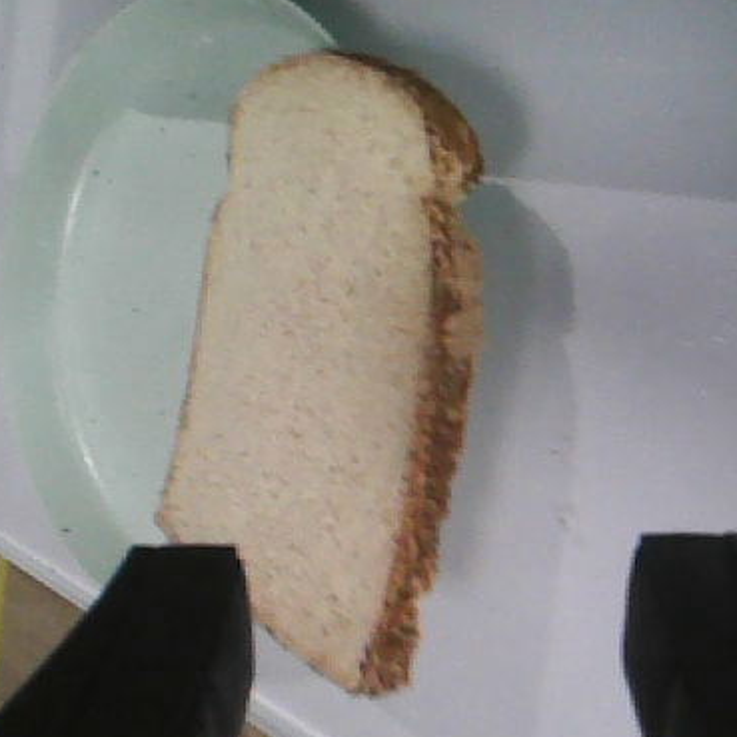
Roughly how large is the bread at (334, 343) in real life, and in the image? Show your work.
Real span ≈ 13.6 cm
Edge pixels: (281, 641), (386, 61)
Apparent span = √((386 − 281)² + (641 − 61)²) = 589 px
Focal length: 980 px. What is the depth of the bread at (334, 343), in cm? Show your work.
Depth = focal length × real span / apparent span = 980 × 13.6 / 589 = 22.6 cm
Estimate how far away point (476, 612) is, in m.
0.24
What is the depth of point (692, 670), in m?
0.09
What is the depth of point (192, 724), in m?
0.09
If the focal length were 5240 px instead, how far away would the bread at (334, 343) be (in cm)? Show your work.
Depth = focal length × real span / apparent span = 5240 × 13.6 / 589 = 121.0 cm
